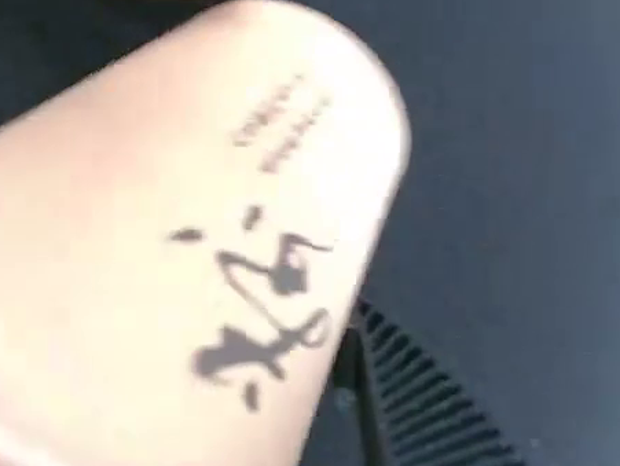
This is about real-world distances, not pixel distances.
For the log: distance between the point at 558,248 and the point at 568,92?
Approx. 2.9in
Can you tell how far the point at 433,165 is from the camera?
Approx. 8.7in
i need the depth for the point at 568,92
Approx. 11.3in
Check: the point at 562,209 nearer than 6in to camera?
No
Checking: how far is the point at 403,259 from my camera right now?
Approx. 8.5in
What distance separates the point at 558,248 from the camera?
Approx. 11.4in
